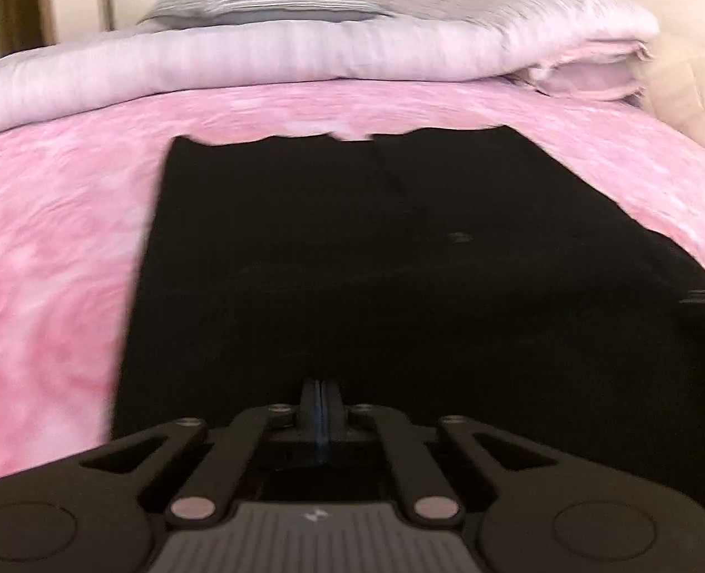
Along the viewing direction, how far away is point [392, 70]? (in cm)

66.0 cm

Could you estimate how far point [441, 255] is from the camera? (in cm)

24.9 cm

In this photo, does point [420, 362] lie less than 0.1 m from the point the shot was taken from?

No

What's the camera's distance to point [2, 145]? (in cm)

44.6 cm

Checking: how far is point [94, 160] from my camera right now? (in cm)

38.2 cm

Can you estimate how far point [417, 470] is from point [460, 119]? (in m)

0.556 m

